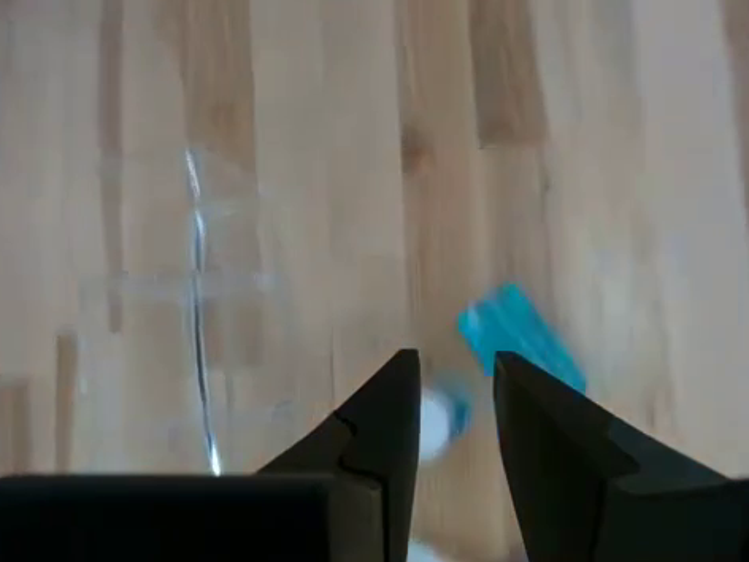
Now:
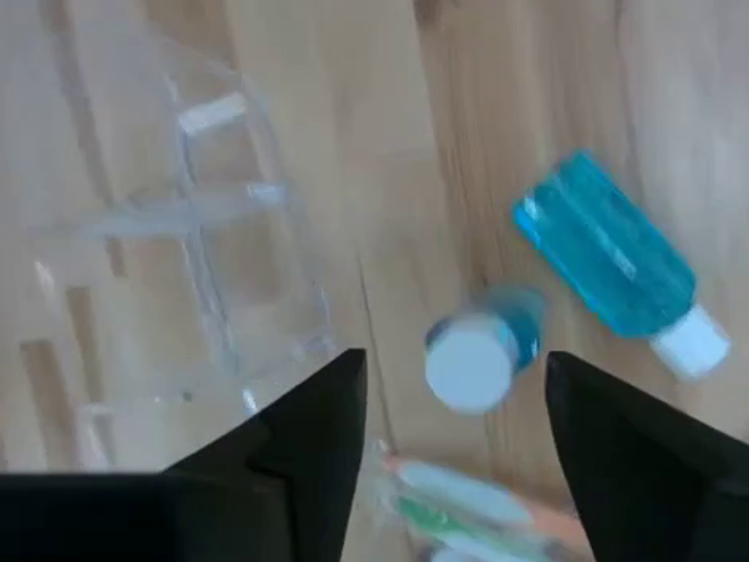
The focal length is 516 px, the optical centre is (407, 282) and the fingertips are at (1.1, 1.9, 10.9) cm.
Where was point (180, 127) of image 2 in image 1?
[198, 216]
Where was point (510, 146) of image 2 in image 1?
[460, 271]
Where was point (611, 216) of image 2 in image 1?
[530, 331]
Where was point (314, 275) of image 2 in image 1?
[292, 351]
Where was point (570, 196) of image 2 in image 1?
[502, 312]
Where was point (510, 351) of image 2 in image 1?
[449, 418]
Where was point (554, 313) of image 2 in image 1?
[481, 399]
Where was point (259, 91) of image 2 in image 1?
[270, 201]
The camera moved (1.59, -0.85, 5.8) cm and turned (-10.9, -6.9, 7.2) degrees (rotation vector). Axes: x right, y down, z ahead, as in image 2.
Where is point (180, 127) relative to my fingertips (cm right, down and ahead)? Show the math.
Match in image 1: (198, 216)
Lens distortion: small
With the camera's turn undone = (198, 216) rotated by (10.9, 6.9, -7.2) degrees = (248, 141)
Parallax in x = 248 − 180 = 68 px
Pixels from centre = 248 − 407 = -159 px
Depth = (focal length × move right − pixels from centre × move ahead) ÷ parallax = (516 × 1.59 − (-159) × 5.8) ÷ 68 = (820.44 − (-922.2)) ÷ 68 = 1742.64 ÷ 68 = 25.6 cm
Right of the camera = (x − centre x) × depth ÷ focal length = (180 − 407) × 25.6 ÷ 516 = -11.3 cm
Down from the camera = (y − centre y) × depth ÷ focal length = (127 − 282) × 25.6 ÷ 516 = -7.7 cm
From the fingertips = (right, down, depth) − fingertips = (-11.3, -7.7, 25.6) − (1.1, 1.9, 10.9) = (-12.4, -9.6, 14.7) cm
Between the fingers? no
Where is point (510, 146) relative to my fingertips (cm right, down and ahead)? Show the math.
Match in image 1: (460, 271)
Lens distortion: small
With the camera's turn undone = (460, 271) rotated by (10.9, 6.9, -7.2) degrees = (518, 159)
Parallax in y = 159 − 146 = 13 px
Pixels from centre = 159 − 282 = -123 px
Depth = (focal length × move down − pixels from centre × move ahead) ÷ parallax = (516 × (-0.85) − (-123) × 5.8) ÷ 13 = (-438.6 − (-713.4)) ÷ 13 = 274.8 ÷ 13 = 21.1 cm
Right of the camera = (x − centre x) × depth ÷ focal length = (510 − 407) × 21.1 ÷ 516 = 4.2 cm
Down from the camera = (y − centre y) × depth ÷ focal length = (146 − 282) × 21.1 ÷ 516 = -5.6 cm
From the fingertips = (right, down, depth) − fingertips = (4.2, -5.6, 21.1) − (1.1, 1.9, 10.9) = (3.1, -7.5, 10.2) cm
Between the fingers? no
